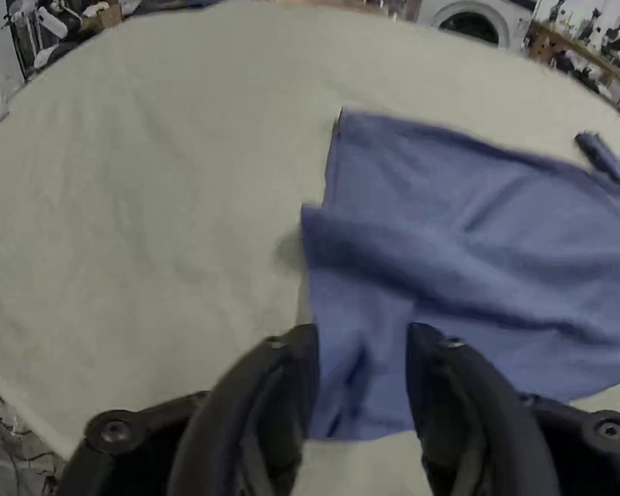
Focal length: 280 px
1. Who's closer to the camera, point (190, 27) or point (127, 292)?
point (127, 292)
2. Which is farther away in this picture, point (566, 371) or point (325, 135)?
point (325, 135)
3. which one is more distant point (421, 21) or point (447, 164)
point (421, 21)
4. 520 millimetres: is point (182, 135) farther than that from the camera?
no
